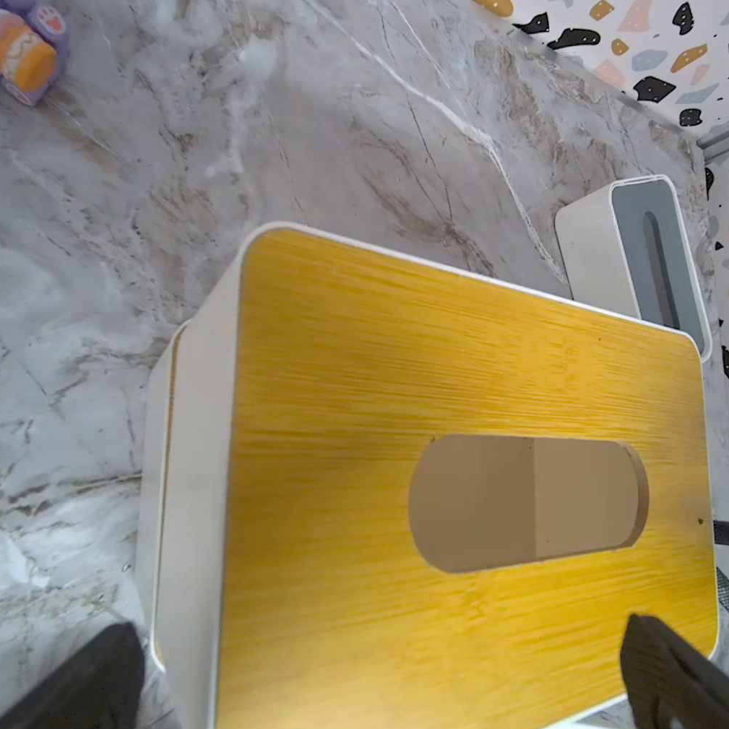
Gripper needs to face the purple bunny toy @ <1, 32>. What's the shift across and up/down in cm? 17 centimetres to the left, then 12 centimetres up
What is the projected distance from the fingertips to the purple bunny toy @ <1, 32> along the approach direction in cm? Approx. 20 centimetres
